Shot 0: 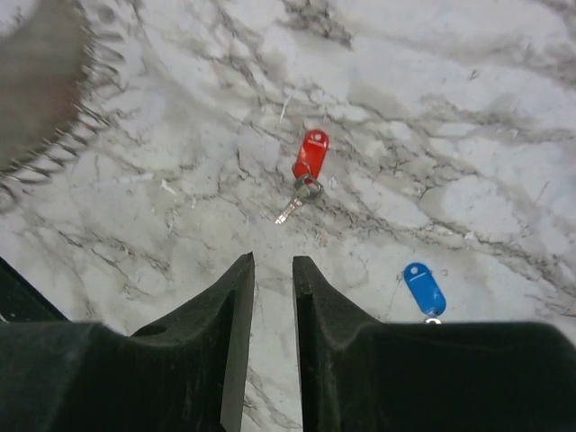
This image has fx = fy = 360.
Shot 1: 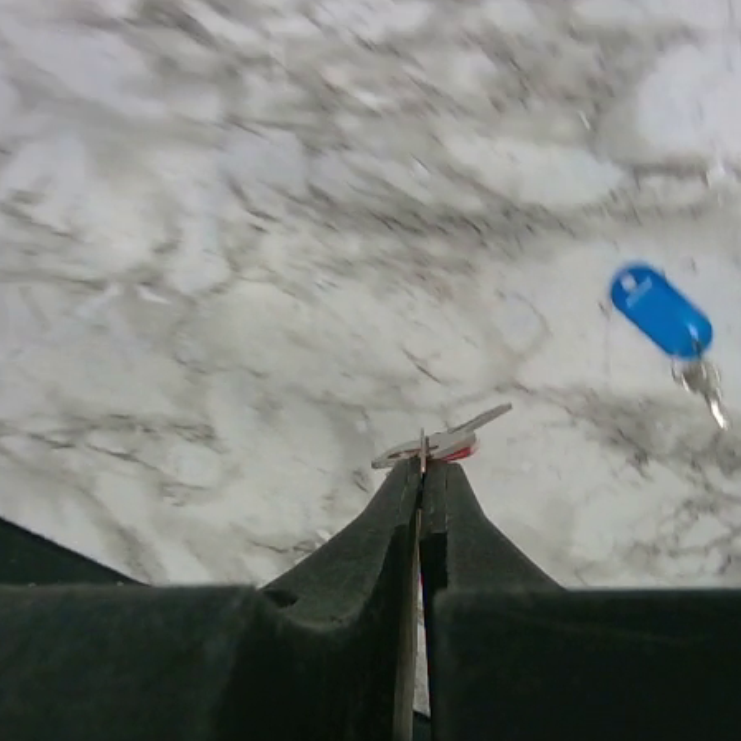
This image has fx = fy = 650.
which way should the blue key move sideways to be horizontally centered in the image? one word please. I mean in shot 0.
left

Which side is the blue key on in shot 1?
right

